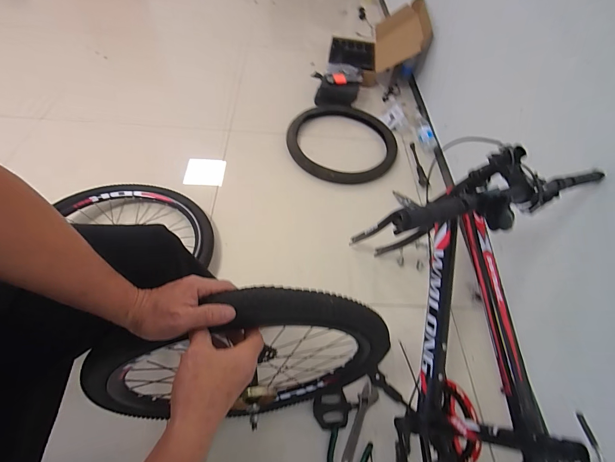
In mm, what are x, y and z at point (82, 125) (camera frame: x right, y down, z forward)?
(-1001, -470, 1377)

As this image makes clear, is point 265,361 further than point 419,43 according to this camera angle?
No

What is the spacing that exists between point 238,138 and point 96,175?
69.2 cm

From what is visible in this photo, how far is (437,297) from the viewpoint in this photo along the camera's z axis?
0.655 m

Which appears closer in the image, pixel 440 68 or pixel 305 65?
pixel 440 68

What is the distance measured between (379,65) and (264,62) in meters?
0.711

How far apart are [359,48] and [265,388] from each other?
1745mm

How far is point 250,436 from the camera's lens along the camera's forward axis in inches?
28.70

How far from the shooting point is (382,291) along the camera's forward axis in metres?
0.991

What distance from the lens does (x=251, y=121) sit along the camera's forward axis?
55.04 inches

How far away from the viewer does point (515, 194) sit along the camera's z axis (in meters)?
0.511

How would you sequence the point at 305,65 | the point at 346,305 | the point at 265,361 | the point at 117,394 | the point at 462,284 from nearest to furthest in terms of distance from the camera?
1. the point at 346,305
2. the point at 117,394
3. the point at 265,361
4. the point at 462,284
5. the point at 305,65

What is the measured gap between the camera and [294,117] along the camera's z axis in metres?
1.347

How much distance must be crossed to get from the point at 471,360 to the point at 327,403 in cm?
43.3

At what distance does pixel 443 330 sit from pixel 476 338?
0.361 metres

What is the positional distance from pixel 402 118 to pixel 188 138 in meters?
0.968

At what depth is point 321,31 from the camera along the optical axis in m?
2.400

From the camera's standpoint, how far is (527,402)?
0.474 meters

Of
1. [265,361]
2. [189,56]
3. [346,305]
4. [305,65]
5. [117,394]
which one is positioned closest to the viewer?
[346,305]

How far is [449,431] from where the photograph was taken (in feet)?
1.937

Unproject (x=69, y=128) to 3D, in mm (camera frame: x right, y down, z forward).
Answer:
(-1058, -457, 1375)

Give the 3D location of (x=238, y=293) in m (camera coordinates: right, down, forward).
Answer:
(-0.092, 0.083, 0.408)

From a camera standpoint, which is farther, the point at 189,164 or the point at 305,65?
the point at 305,65
